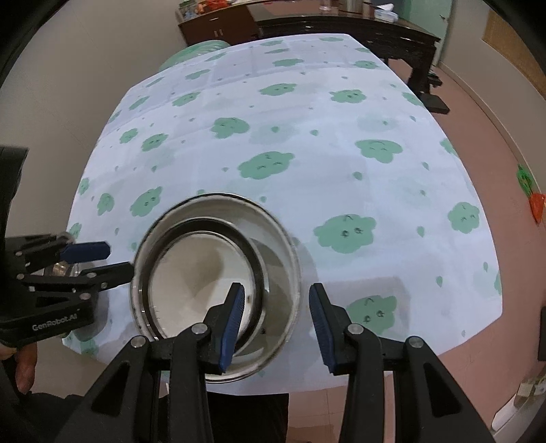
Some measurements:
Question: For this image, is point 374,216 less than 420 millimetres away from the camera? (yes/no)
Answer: yes

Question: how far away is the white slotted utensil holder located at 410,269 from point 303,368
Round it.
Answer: I don't see any white slotted utensil holder in this image.

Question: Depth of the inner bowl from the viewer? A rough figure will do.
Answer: The camera is 192 millimetres from the inner bowl.

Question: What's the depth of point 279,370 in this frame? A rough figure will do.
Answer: Roughly 175 millimetres.

